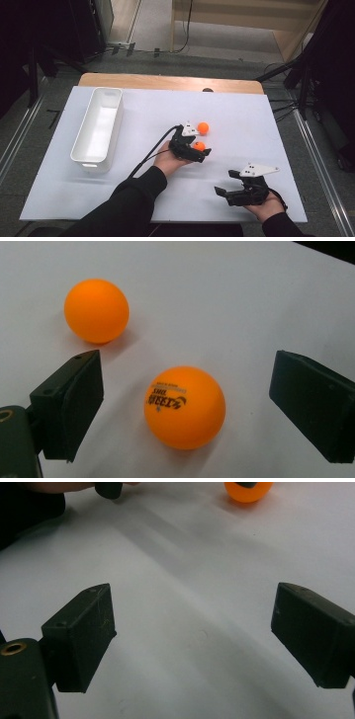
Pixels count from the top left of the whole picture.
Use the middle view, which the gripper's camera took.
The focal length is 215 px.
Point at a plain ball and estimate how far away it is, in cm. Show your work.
Location: (96, 310)
Opposite edges: (72, 287), (119, 334)
Span in pixels = sqrt((119 - 72)**2 + (334 - 287)**2) = 66 px
Actual span ~ 3.9 cm
Distance = focal length * actual span / span in pixels = 215 * 3.9 / 66 = 12.7 cm
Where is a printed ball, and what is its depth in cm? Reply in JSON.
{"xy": [184, 406], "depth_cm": 8.9}
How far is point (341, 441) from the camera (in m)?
0.066
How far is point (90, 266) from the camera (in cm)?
20.1
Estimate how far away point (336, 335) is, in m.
0.185
